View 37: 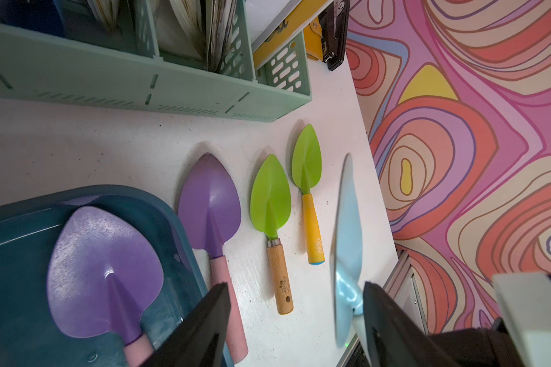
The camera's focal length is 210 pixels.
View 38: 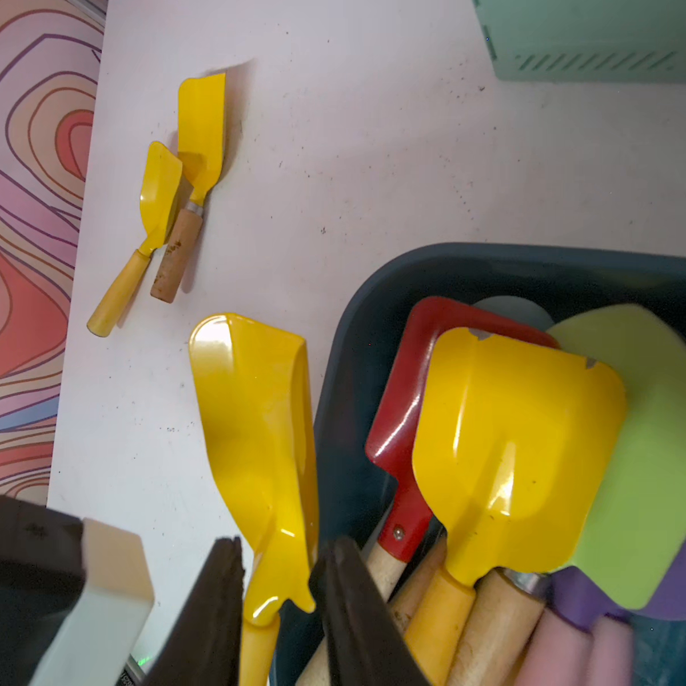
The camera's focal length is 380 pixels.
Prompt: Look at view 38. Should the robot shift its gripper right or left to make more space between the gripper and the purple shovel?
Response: left

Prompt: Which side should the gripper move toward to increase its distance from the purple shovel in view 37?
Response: right

